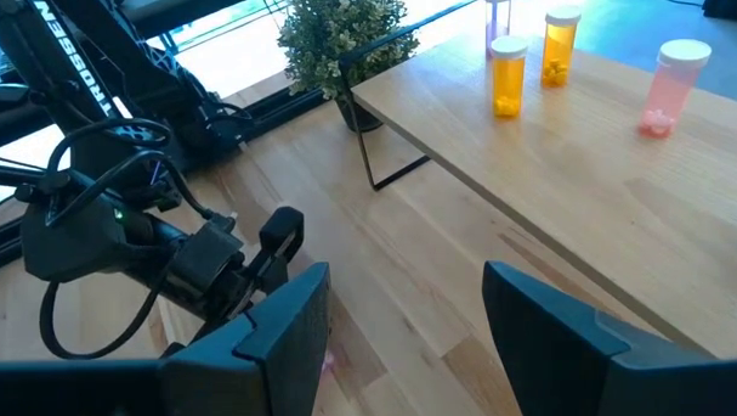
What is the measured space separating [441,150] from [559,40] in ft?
0.436

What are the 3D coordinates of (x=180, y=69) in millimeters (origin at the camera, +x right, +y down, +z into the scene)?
(-276, -202, 581)

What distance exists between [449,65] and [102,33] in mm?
391

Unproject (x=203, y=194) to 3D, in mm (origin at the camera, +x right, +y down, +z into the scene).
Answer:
(-243, -21, 584)

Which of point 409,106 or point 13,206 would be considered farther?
point 13,206

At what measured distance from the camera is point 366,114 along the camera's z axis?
23.11 inches

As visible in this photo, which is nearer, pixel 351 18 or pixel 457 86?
pixel 457 86

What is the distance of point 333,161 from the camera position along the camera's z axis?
0.575m

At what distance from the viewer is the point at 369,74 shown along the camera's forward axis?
48.0 centimetres

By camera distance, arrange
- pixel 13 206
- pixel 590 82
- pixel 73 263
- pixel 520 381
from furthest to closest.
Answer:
1. pixel 13 206
2. pixel 590 82
3. pixel 73 263
4. pixel 520 381

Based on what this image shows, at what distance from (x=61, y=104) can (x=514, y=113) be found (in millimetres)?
370

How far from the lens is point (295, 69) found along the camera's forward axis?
1.682ft

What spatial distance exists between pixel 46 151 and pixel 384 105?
2.389 feet

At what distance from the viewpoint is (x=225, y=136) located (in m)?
0.627

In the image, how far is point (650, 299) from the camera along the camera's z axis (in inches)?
7.99

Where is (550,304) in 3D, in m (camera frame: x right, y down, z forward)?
(0.036, 0.019, 0.076)

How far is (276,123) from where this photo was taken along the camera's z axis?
2.186 feet

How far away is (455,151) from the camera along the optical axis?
12.35 inches

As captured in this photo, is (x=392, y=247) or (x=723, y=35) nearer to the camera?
(x=392, y=247)

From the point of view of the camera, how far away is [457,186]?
0.493 metres

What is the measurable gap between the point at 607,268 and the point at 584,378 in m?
0.187

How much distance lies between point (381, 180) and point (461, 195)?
0.109 m

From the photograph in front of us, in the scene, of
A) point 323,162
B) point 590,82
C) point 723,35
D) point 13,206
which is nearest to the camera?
point 590,82
